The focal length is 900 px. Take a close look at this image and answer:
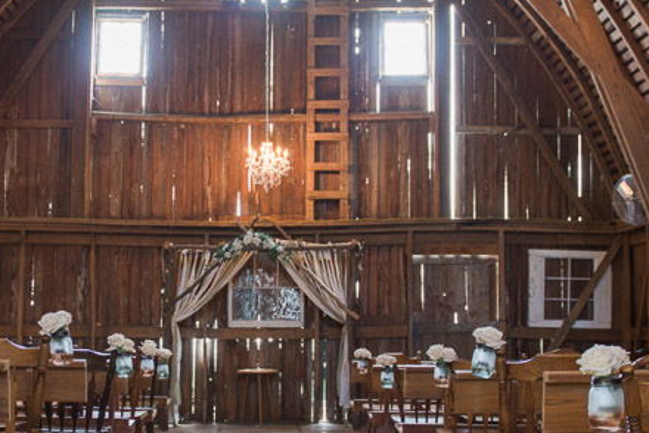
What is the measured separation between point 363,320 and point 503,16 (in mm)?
4991

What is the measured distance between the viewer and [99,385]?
286 inches

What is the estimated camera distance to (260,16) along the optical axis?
45.6 ft

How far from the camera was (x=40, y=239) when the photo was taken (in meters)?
12.9

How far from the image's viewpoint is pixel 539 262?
13276 millimetres

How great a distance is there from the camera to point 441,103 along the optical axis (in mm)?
13672

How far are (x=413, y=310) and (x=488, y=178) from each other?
2270mm

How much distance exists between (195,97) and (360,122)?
252 cm

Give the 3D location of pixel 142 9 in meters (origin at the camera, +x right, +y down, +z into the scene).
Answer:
(-2.77, -3.15, 13.73)

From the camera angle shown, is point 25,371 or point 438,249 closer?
point 25,371

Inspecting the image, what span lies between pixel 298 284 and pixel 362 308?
98 cm

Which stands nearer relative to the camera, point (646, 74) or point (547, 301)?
point (646, 74)

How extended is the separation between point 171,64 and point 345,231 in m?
3.69

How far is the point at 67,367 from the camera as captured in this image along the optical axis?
6243 millimetres

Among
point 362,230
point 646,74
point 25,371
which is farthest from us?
point 362,230

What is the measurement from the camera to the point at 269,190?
13376 millimetres

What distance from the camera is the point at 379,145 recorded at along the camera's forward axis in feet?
44.8

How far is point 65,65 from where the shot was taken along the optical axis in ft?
43.8

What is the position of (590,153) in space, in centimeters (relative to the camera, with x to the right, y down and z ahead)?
(389, -91, 1364)

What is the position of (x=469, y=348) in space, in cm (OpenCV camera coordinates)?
(206, 188, 1300)

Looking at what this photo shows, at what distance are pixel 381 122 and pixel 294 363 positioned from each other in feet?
12.5

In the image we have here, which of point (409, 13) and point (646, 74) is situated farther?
point (409, 13)

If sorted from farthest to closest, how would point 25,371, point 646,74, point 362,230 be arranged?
point 362,230, point 646,74, point 25,371
